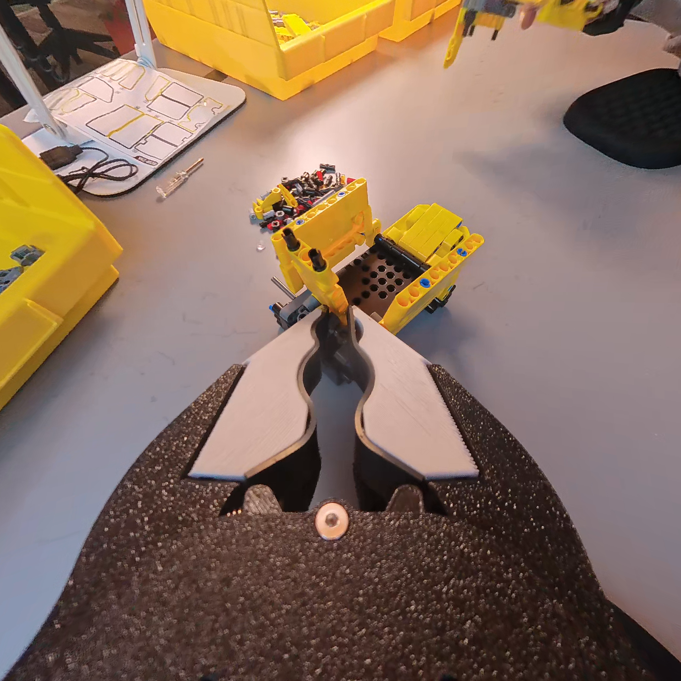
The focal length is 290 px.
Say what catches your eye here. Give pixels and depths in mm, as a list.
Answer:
- desk (479, 184): 277 mm
- printed sheet (121, 114): 309 mm

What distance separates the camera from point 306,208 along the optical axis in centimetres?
25.2

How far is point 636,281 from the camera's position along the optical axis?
0.22m

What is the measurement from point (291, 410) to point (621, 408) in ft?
0.71

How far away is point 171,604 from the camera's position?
0.139 ft

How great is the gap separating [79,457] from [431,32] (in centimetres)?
66.8

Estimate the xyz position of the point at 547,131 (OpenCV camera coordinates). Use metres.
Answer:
(0.228, -0.230, 0.315)

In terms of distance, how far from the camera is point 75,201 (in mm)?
174

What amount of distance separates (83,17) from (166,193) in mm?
3120

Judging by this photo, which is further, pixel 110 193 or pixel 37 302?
pixel 110 193

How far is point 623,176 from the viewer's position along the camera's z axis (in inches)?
10.97

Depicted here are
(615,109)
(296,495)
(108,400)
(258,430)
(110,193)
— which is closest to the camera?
(258,430)

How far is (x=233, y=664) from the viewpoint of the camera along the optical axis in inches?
1.48

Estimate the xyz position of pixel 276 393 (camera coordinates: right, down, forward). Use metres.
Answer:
(-0.019, 0.016, 0.085)

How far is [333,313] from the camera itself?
0.15m

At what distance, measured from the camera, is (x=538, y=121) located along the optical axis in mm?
324

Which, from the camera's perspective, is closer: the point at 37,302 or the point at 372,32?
the point at 37,302

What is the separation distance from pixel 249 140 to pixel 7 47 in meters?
0.18
